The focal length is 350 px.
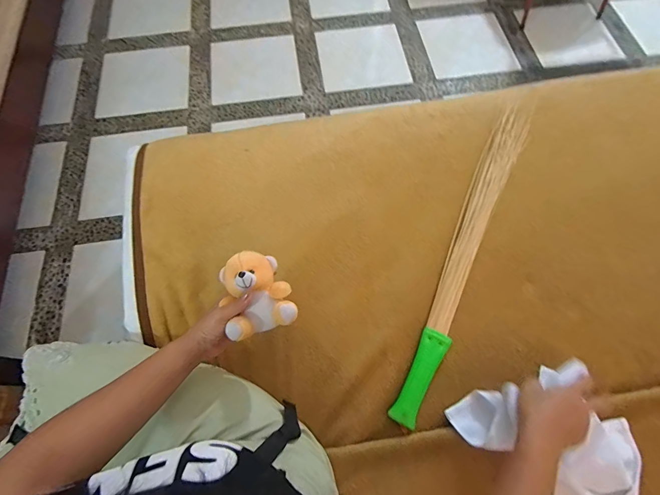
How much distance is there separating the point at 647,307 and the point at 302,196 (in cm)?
67.2

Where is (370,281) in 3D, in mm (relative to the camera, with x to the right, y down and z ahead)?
(76, 64, 656)

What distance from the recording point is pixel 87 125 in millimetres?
1633

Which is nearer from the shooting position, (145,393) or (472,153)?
(145,393)

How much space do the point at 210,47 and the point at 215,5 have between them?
1.246 ft

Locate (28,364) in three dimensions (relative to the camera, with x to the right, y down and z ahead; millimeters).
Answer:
(-516, 201, 603)

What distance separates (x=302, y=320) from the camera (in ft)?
2.101

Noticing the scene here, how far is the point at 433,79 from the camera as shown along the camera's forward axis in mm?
1635

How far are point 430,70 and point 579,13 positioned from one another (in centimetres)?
92.2

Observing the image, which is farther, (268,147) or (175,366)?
(268,147)

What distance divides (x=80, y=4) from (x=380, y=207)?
2422mm

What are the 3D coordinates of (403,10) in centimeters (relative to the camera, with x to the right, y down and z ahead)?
(38.9, -125.0, 185.7)

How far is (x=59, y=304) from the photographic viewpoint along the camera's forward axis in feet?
4.167

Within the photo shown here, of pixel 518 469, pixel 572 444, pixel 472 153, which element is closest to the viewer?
pixel 518 469

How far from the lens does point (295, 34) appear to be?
1782 mm

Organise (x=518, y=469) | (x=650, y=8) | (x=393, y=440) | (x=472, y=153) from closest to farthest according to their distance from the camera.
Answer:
(x=518, y=469) < (x=393, y=440) < (x=472, y=153) < (x=650, y=8)

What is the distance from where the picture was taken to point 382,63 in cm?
168.3

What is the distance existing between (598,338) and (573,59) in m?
1.702

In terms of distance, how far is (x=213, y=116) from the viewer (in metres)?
1.572

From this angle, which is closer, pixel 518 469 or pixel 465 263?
pixel 518 469

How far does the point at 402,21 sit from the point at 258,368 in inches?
74.88

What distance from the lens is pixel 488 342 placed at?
62.7 centimetres

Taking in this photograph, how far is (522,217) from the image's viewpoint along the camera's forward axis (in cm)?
71.1
